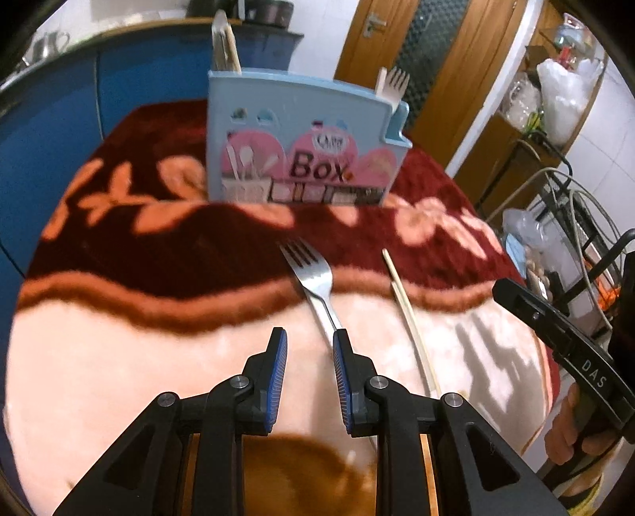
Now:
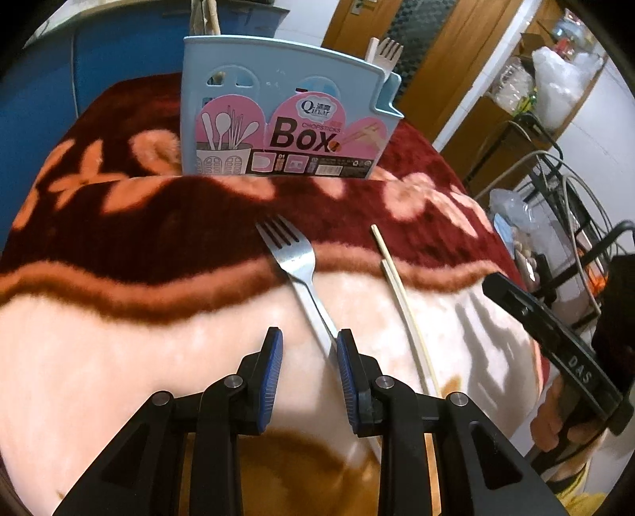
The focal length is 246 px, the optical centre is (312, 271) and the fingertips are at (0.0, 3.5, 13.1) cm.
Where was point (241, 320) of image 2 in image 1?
[261, 334]
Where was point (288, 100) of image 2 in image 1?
[305, 134]
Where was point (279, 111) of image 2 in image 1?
[297, 145]
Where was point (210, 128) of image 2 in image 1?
[234, 160]
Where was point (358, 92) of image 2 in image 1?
[368, 125]
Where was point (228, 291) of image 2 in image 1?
[250, 307]
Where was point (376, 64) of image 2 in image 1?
[385, 96]
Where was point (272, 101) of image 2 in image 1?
[290, 136]
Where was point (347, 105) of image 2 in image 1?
[359, 138]
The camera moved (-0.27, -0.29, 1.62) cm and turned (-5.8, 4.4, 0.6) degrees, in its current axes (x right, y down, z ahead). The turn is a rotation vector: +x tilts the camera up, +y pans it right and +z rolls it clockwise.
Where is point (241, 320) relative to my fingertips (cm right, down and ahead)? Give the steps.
Match in image 1: (261, 334)
Lens distortion: small
Without the rotation = (261, 334) rotated by (5.8, -4.4, -0.6) degrees = (243, 310)
Disparity in y = 310 - 320 = -10 px
Pixels from centre = 310 - 271 = 39 px
Depth = (focal length * move down - pixels from centre * move ahead) / disparity = (246 * (-0.29) - 39 * 1.62) / (-10) = (-71.34 - 63.18) / (-10) = -134.52 / (-10) = 13.5 cm
Right of the camera: about -4.0 cm
Down from the camera: about 2.8 cm
Offset = (right, down, depth) - fingertips = (-4.0, 2.8, 13.5) - (0.0, 3.5, 13.1) = (-4.0, -0.7, 0.4) cm
Would the fingertips close on that exact spot? maybe
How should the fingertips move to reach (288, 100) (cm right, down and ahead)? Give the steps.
Match in image 1: (305, 134)
Lens distortion: too large to triangulate
Depth: about 13.9 cm
Right of the camera: about -1.6 cm
Down from the camera: about -11.8 cm
Offset = (right, down, depth) - fingertips = (-1.6, -11.8, 13.9) - (0.0, 3.5, 13.1) = (-1.6, -15.3, 0.8) cm
Would the fingertips close on that exact spot? no
